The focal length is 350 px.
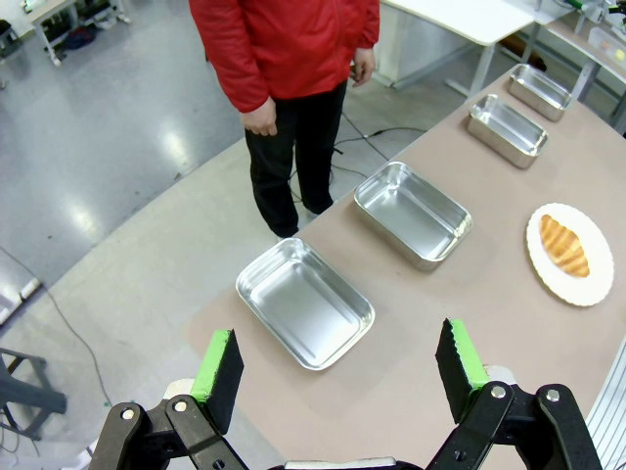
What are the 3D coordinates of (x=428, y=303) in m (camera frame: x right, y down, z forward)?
(0.182, 0.098, 0.535)

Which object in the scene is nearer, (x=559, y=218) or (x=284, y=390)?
(x=284, y=390)

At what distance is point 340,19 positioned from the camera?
2.296 feet

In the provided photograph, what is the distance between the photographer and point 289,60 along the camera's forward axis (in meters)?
0.72

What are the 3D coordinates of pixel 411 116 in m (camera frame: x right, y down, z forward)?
(0.594, -0.755, 2.016)

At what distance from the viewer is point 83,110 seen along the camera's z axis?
7.329 ft

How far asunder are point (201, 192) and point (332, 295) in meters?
1.42

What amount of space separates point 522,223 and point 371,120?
1.54 meters

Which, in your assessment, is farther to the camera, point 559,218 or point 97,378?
point 97,378

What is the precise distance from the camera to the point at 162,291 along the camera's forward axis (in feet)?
4.96

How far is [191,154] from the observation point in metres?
1.92

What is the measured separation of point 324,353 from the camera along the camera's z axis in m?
0.50

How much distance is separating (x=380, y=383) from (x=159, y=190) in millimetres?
1687

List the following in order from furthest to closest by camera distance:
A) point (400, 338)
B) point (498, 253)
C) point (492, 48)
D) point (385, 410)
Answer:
1. point (492, 48)
2. point (498, 253)
3. point (400, 338)
4. point (385, 410)

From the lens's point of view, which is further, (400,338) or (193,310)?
(193,310)

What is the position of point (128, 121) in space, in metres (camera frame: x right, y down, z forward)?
(-1.264, -0.810, 2.113)

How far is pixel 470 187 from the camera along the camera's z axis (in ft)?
2.13

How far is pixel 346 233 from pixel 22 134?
3.10 m

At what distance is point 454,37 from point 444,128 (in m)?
2.03

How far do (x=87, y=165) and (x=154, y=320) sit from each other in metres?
1.22

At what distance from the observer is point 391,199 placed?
63.5 centimetres

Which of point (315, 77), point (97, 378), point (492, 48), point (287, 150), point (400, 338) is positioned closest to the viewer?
point (400, 338)

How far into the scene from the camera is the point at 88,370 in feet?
4.30
